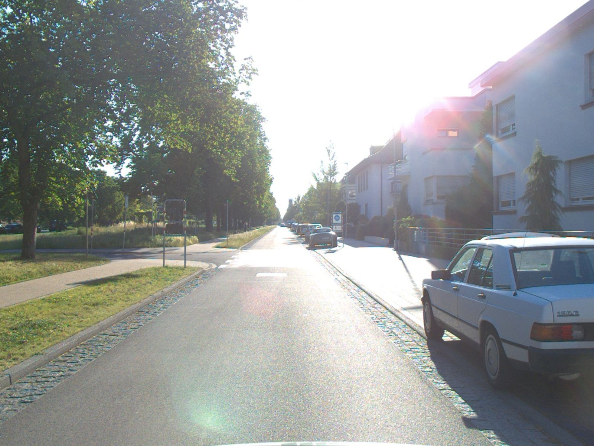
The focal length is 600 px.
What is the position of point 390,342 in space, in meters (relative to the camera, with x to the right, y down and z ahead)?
(1.24, 1.50, 7.95)

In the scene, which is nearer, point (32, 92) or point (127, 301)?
point (127, 301)

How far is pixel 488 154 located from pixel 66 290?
25233mm

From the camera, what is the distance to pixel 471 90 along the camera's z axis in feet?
143

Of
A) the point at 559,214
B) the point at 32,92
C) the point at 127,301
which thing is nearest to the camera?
the point at 127,301

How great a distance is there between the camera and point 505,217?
85.0 ft

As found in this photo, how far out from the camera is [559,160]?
18524 mm

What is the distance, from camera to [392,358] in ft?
23.2

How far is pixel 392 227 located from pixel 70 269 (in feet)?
82.7

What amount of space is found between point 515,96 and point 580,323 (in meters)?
21.7

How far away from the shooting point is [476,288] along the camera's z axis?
21.0ft

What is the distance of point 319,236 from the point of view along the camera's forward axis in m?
41.9

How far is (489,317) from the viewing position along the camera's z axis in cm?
602

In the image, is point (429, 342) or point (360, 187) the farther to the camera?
point (360, 187)

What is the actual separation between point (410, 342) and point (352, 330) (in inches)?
37.8

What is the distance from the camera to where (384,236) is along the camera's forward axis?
38.8 meters

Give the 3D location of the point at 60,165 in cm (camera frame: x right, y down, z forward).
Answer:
(-795, -183, 2017)

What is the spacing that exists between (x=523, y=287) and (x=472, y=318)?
981 mm

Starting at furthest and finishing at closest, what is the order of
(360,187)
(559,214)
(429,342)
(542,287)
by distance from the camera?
1. (360,187)
2. (559,214)
3. (429,342)
4. (542,287)

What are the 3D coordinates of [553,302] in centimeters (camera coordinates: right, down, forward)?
(213, 63, 497)

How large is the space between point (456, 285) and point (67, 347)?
4.91 meters

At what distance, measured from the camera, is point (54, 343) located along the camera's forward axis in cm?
762

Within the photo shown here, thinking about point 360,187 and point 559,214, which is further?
point 360,187
